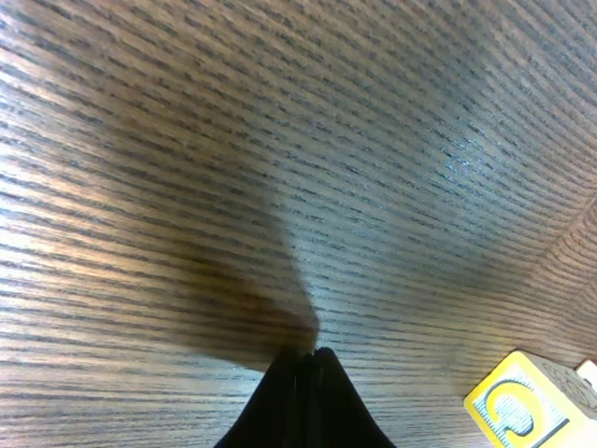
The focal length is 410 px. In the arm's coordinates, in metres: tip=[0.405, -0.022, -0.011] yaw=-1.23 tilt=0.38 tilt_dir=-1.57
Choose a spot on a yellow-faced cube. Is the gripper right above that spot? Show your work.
Yellow-faced cube: at (534, 406)
Going straight down, the gripper lands at: (300, 353)
Error right in the picture: about 0.074 m
Error up in the picture: about -0.039 m
Picture right, in the arm's axes = (cos(yaw), sin(yaw)) = (cos(-1.23), sin(-1.23)) = (0.334, -0.942)
Picture up, in the arm's axes = (-sin(yaw), cos(yaw)) = (0.942, 0.334)
Move = error right * picture right + error up * picture up = 0.074 * (0.334, -0.942) + (-0.039) * (0.942, 0.334) = (-0.012, -0.083) m
Goal = tip + move = (0.405, -0.022) + (-0.012, -0.083) = (0.393, -0.105) m
Length of the move = sqrt((-0.012)^2 + (-0.083)^2) = 0.084 m
Lined up (within 0.02 m)? 0.084 >= 0.02, so no
